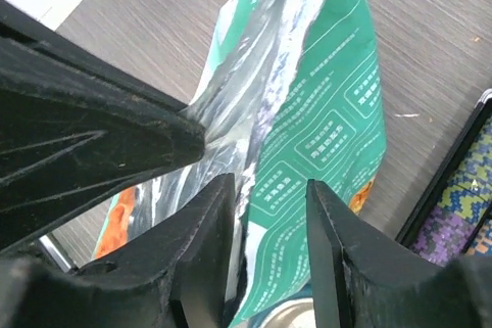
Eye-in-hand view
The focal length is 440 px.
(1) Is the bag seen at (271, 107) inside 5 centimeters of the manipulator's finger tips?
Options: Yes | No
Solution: Yes
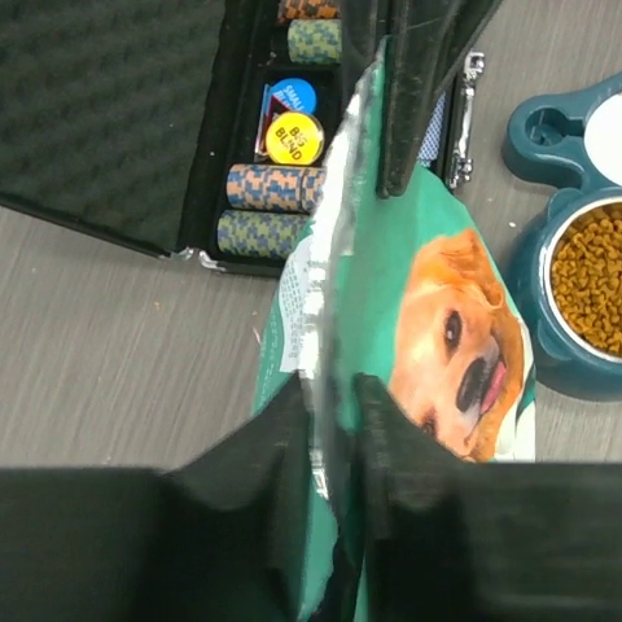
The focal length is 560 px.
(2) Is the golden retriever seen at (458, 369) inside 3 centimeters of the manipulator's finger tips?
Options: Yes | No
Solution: No
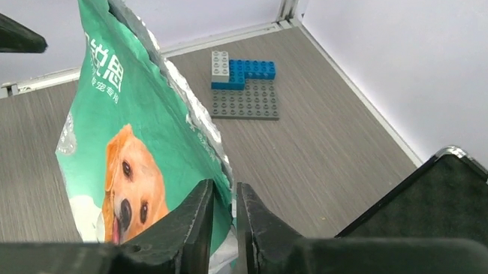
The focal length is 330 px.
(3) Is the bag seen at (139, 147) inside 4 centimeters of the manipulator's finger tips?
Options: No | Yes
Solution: No
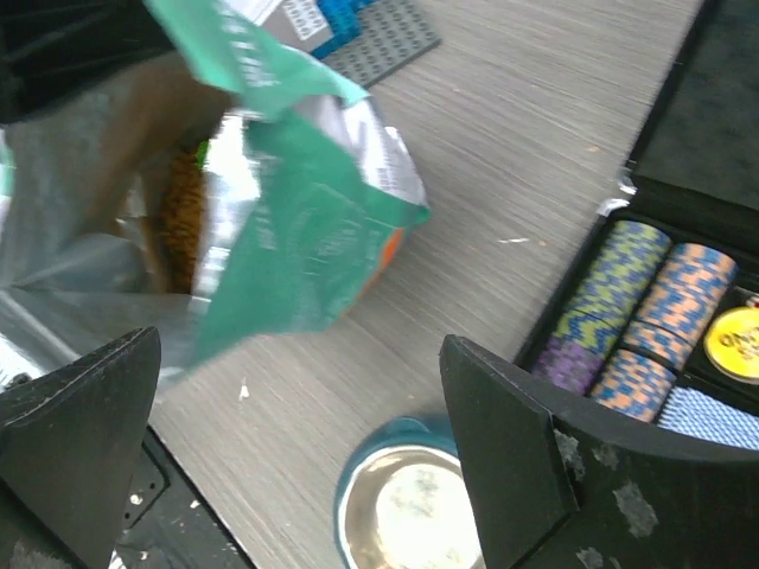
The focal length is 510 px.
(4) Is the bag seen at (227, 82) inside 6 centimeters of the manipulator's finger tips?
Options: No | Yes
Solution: No
